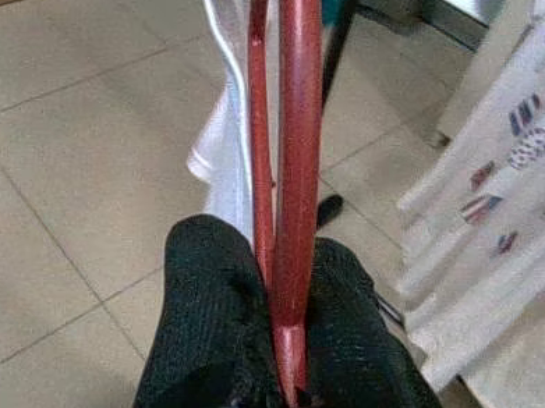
### Estimate how far from the lens pixel (180, 268) is. Measure in inches.
3.0

### nearer the camera? pixel (35, 295) or pixel (142, 405)
pixel (142, 405)

### Of the two, pixel (354, 222) and pixel (183, 314), which one is farther back?
pixel (354, 222)

### Find the distance between pixel (531, 84) and the camera. Measure in inches.
25.4

